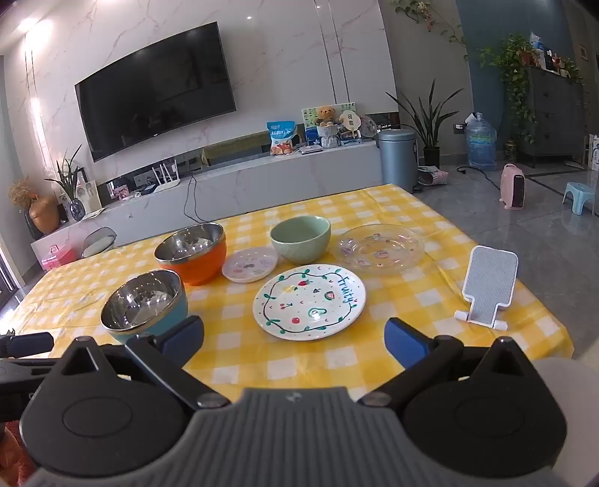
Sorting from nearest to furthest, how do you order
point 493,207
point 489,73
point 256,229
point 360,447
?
1. point 360,447
2. point 256,229
3. point 493,207
4. point 489,73

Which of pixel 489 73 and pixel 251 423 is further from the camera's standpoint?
pixel 489 73

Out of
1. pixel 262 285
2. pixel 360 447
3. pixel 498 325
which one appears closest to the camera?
pixel 360 447

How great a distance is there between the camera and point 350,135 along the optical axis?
1718mm

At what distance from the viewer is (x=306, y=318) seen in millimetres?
318

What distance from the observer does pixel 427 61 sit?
156.1 centimetres

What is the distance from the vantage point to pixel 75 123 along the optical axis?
150.3cm

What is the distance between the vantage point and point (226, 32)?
1387 mm

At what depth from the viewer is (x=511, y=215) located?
113.6cm

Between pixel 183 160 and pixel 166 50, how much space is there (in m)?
0.81

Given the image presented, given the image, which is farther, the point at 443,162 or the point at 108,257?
the point at 443,162

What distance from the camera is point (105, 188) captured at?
181.3cm

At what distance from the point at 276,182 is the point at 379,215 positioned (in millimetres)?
1264

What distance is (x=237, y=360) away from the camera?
28.7 cm

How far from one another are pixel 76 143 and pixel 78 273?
1768mm

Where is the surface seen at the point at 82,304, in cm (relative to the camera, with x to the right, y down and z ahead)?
(-43.4, 10.4, 44.6)

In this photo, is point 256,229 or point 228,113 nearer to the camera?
point 256,229

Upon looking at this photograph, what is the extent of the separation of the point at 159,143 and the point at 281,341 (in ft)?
6.27

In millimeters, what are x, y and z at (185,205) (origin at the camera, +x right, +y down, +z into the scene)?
(-712, -309, 1713)

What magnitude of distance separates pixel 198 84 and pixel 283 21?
0.71 metres

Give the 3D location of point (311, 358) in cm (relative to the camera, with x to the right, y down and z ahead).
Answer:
(1.7, 10.7, 27.2)

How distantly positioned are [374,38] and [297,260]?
1.94 metres

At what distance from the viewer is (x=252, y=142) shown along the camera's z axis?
1804 mm
